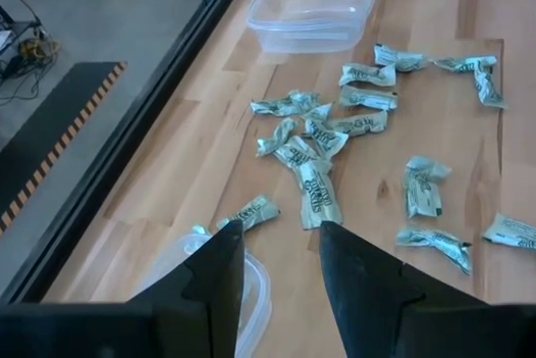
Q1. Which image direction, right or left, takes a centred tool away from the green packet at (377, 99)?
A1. Left

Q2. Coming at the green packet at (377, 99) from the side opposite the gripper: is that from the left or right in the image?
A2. Right

